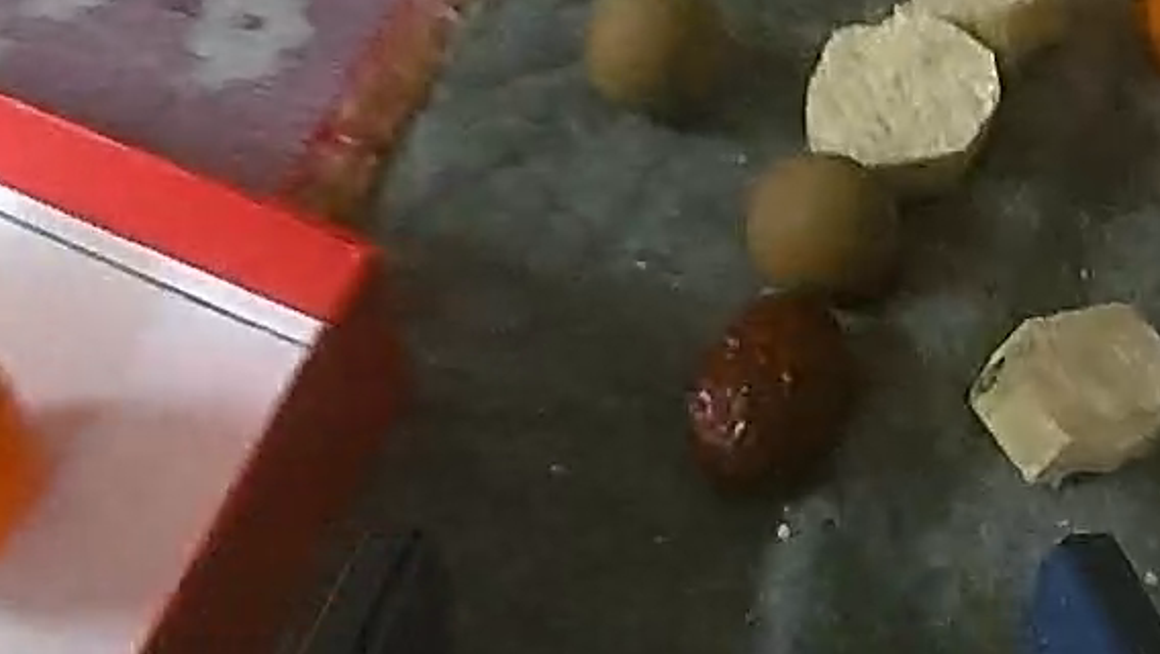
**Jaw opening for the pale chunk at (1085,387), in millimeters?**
About 27 mm.

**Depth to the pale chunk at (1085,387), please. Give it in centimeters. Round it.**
About 16 cm.

